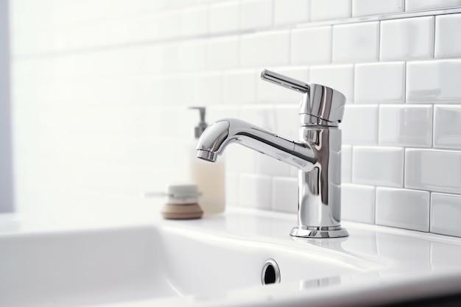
the faucet spout camera depth (cm): 99
estimated 3D distance, the faucet lever handle at [312, 100] to the faucet base ring at [319, 232] (cm): 12
range to the faucet base ring (cm): 102
camera-to-chrome faucet distance (cm): 101
